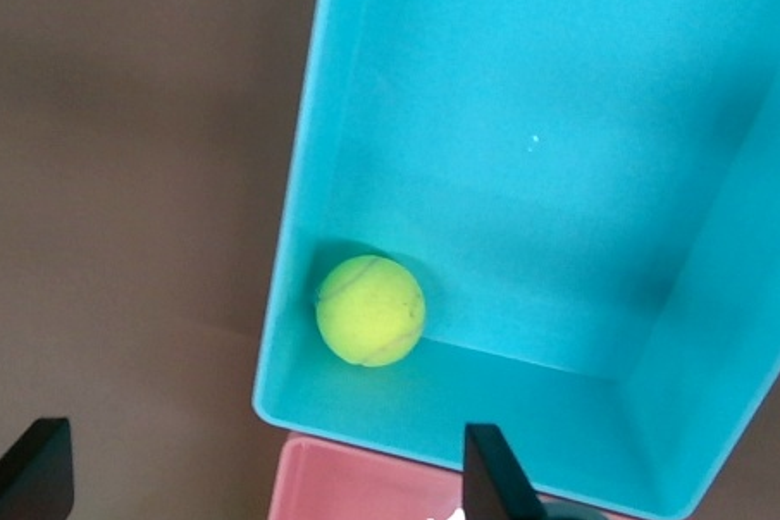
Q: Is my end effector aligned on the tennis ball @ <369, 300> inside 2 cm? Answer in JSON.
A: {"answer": false}
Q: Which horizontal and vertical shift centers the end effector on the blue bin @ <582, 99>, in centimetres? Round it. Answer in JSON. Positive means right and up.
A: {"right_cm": 16, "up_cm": 9}
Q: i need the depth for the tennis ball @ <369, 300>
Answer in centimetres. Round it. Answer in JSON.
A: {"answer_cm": 37}
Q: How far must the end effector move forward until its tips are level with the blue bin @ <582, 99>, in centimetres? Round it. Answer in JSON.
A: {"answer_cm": 20}
